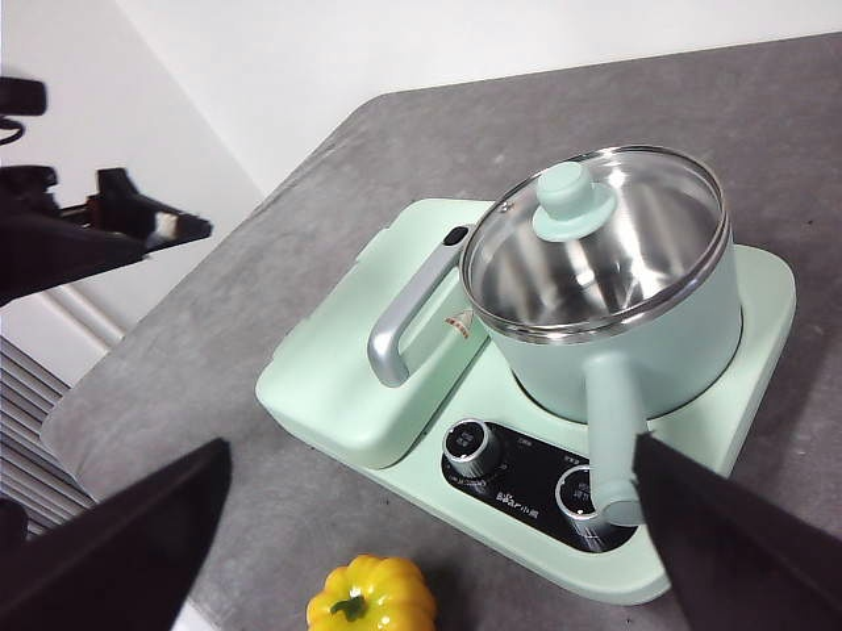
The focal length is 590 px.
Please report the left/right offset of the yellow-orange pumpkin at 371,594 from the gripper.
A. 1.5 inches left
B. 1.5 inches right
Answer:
A
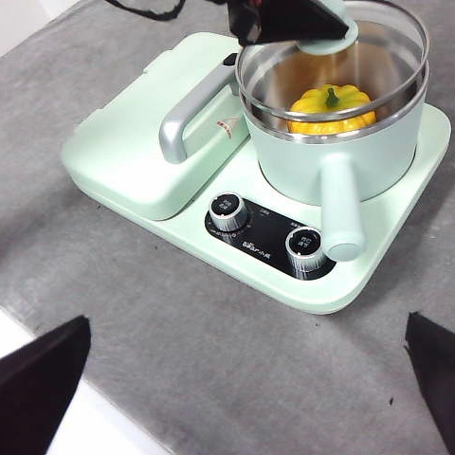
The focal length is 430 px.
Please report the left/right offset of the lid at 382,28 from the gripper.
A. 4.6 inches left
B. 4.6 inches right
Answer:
B
